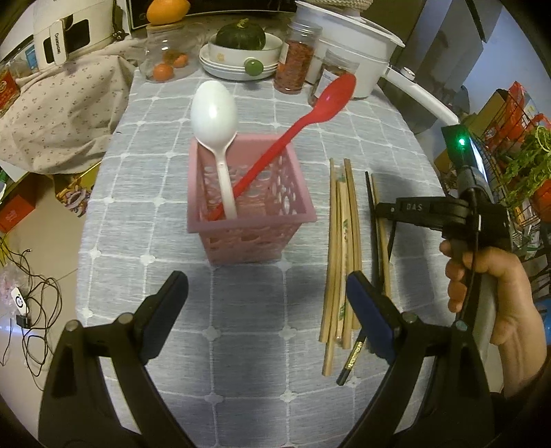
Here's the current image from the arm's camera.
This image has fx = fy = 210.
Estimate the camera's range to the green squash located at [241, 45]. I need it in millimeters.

291

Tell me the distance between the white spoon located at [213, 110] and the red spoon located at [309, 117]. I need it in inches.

2.7

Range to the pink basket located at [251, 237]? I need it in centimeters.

14.8

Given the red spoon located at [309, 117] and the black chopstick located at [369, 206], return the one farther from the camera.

black chopstick

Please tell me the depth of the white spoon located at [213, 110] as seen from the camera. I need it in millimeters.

127

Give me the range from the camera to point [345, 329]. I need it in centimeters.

18.2

